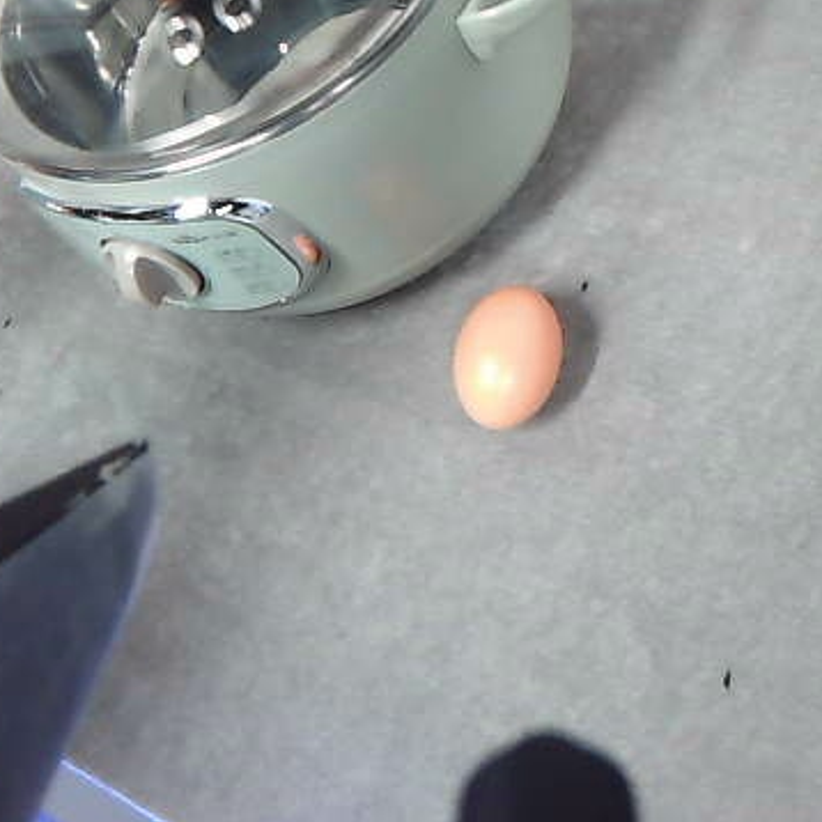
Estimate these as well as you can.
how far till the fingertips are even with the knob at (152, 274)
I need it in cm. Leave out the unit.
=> 25.1
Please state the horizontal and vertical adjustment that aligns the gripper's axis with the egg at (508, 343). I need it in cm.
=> left by 1.0, down by 9.8
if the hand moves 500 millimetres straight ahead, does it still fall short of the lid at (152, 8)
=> nope
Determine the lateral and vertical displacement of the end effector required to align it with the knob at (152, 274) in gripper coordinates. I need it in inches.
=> left by 5.7, down by 2.8
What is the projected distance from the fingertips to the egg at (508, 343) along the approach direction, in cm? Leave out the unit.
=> 24.6
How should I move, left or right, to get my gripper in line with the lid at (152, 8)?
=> left
